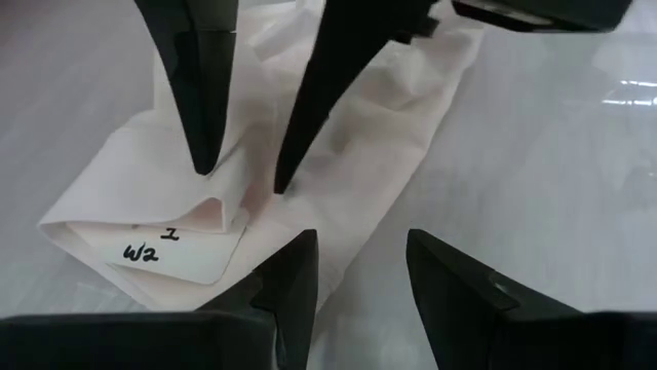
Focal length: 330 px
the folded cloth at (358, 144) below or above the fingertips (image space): above
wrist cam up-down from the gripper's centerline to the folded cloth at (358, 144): 2.2 cm up
